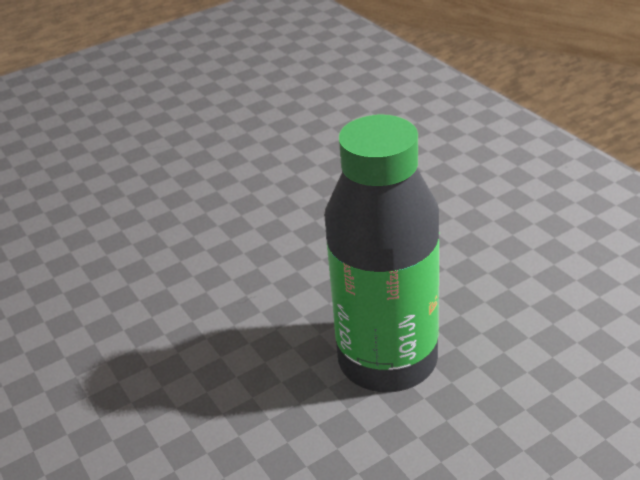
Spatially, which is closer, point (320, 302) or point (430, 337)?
point (430, 337)

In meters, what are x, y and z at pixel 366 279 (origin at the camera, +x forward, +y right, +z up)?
(0.347, 0.019, -0.016)

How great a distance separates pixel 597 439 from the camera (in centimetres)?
35.9

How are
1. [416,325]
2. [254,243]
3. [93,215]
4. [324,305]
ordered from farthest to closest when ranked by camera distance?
[93,215] > [254,243] > [324,305] > [416,325]

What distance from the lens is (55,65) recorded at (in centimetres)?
66.6

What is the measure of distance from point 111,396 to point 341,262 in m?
0.13

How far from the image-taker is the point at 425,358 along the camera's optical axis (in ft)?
1.26

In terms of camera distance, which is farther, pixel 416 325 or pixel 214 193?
pixel 214 193

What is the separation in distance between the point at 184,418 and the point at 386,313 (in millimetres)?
104

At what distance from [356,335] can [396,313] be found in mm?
23

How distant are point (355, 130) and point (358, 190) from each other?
0.02 meters

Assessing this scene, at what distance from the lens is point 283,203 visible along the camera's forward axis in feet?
1.65

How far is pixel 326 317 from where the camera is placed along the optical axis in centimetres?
42.8

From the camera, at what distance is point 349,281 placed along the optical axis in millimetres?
353

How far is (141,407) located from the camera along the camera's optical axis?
1.286 ft

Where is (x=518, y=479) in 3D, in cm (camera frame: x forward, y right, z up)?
(34.7, 7.9, -9.6)

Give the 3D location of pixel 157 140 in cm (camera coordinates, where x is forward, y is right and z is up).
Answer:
(56.9, -10.6, 6.5)

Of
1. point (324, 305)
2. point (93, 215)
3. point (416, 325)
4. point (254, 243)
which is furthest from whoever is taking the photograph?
point (93, 215)

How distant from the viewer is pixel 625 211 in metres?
0.47

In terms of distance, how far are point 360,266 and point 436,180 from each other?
0.18 m

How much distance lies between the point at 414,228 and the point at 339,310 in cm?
5.7

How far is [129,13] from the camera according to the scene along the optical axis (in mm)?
3002

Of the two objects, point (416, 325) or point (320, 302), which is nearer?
point (416, 325)
